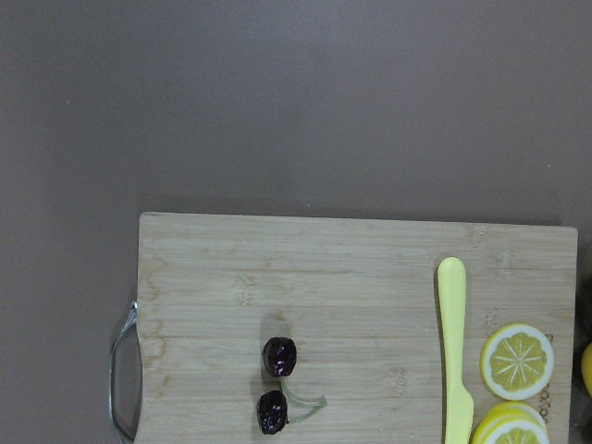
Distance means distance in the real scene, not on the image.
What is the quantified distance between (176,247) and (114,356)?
3.60 inches

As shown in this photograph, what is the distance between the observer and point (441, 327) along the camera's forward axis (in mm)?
322

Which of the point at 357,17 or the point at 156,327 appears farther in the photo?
the point at 357,17

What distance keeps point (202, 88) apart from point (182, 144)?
43mm

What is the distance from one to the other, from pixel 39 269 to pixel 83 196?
0.059 metres

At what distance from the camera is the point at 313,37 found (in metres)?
0.320

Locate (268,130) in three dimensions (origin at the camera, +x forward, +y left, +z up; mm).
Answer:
(317, 21, 67)

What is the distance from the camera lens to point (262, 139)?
1.039ft

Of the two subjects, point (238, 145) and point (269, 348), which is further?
point (238, 145)

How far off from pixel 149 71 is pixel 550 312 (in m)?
0.353

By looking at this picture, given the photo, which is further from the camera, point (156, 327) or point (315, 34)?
point (315, 34)

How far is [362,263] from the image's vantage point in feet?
1.028

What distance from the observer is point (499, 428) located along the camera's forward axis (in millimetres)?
313

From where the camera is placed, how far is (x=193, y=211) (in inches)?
12.24

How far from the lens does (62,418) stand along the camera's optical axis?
30.0 cm

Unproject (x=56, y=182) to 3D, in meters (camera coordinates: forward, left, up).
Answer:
(0.299, 0.168, 0.027)

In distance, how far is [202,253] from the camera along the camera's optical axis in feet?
0.976

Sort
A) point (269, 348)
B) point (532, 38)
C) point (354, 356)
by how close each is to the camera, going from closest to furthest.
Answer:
point (269, 348), point (354, 356), point (532, 38)

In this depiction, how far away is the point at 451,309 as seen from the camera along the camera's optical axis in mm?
316

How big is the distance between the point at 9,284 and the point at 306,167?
0.224 meters

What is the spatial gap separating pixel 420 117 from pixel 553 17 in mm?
142

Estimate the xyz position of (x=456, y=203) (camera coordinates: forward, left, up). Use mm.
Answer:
(336, -125, 13)

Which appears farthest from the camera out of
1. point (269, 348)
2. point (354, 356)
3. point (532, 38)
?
point (532, 38)
